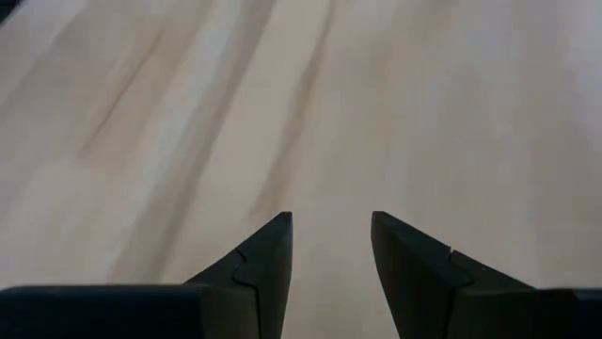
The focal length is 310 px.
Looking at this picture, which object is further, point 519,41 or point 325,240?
point 519,41

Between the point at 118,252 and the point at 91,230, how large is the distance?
0.02 meters

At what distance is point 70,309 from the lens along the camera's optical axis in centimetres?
3.5

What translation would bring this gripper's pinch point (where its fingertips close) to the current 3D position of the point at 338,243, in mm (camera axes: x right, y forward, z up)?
(9, 57, -21)

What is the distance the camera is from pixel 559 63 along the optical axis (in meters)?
0.24

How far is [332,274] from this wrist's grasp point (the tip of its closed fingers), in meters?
0.06

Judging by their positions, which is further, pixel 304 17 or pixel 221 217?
pixel 304 17

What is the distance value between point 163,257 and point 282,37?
0.18 m

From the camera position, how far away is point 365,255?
0.537 feet

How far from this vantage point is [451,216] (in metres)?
0.18

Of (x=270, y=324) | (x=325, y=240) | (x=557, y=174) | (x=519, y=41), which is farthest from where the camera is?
(x=519, y=41)

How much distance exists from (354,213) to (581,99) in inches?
7.81

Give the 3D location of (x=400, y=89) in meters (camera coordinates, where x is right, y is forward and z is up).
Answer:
(0.070, 0.218, 0.058)

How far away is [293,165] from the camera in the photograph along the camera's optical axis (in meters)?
0.19

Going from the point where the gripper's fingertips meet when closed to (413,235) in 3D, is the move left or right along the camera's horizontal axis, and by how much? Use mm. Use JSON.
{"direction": "right", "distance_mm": 20}

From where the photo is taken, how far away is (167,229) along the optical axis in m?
0.17

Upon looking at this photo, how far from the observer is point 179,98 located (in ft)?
0.67

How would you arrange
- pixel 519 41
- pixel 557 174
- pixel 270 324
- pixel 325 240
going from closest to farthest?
pixel 270 324 < pixel 325 240 < pixel 557 174 < pixel 519 41

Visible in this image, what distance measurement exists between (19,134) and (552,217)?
0.33 metres

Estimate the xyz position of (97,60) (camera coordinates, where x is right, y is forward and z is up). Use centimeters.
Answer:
(-14.6, 21.4, 7.8)

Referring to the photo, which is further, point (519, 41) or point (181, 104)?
point (519, 41)

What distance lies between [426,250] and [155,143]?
171mm

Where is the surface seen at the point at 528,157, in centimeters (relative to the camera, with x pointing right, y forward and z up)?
(14.8, 19.7, 0.9)

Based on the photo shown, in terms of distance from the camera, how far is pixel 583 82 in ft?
0.76

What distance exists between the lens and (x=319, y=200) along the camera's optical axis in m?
0.18

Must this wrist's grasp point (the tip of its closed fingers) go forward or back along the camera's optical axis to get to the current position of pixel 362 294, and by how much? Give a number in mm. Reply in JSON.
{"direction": "forward", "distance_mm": 46}

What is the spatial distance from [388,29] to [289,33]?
0.268 ft
